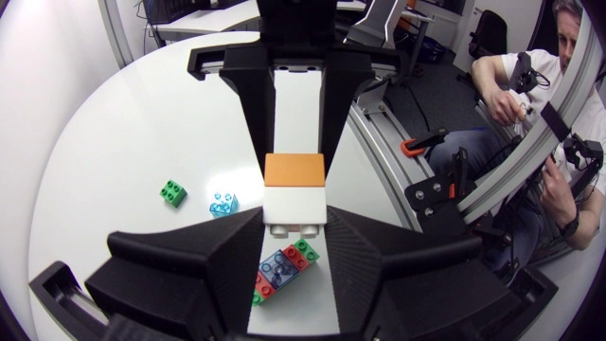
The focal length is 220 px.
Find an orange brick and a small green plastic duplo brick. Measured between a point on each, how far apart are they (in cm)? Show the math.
Orange brick: at (294, 170), depth ≈ 11.2 cm
Small green plastic duplo brick: at (173, 193), depth ≈ 28.5 cm
Gap in the image plane ≈ 18.7 cm
Depth gap = 28.5 - 11.2 = 17.3 cm
Straight-line distance = √(gap in the image plane² + depth gap²) = √(18.7² + 17.3²) = 25.5 cm
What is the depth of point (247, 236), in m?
0.073
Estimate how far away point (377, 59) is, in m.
0.135
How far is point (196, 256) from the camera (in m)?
0.038
